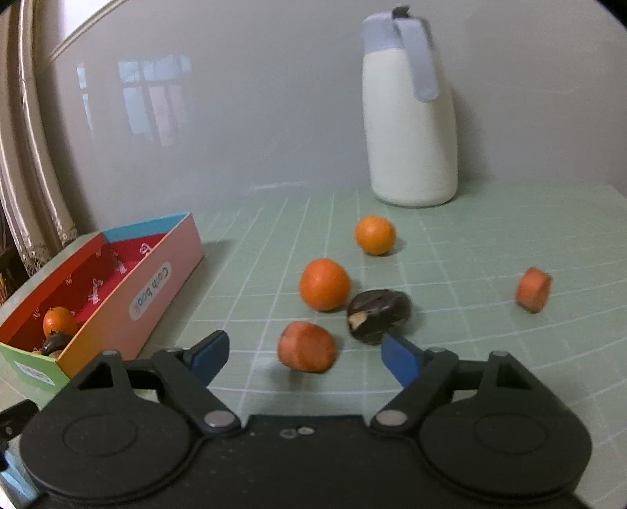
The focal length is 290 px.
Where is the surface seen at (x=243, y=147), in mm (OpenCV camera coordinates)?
(-112, -212, 477)

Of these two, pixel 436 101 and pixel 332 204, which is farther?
pixel 332 204

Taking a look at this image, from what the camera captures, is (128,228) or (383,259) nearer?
(383,259)

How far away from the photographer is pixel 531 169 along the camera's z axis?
1.283 ft

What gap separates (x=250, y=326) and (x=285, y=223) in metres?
0.193

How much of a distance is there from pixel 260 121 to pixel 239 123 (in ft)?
0.126

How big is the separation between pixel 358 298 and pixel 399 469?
150 millimetres

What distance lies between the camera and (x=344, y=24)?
33.8 cm

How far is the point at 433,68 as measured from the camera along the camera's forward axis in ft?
0.747

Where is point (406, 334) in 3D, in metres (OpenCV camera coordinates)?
(0.067, 0.045, 0.185)

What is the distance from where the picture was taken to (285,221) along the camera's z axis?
0.390m

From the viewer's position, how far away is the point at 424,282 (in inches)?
9.00

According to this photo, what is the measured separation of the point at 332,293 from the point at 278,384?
0.242ft

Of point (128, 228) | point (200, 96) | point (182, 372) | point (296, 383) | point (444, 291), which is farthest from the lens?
point (200, 96)

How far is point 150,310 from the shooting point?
230 mm

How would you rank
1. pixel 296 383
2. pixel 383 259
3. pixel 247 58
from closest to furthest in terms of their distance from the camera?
1. pixel 296 383
2. pixel 383 259
3. pixel 247 58

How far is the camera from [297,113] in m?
0.432

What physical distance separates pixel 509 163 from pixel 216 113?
526 millimetres

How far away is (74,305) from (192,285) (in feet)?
0.576

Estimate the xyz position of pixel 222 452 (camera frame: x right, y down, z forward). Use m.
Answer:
(-0.016, 0.036, 0.046)

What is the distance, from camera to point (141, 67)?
16.07 inches

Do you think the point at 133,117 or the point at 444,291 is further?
the point at 133,117

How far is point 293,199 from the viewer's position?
0.464 meters
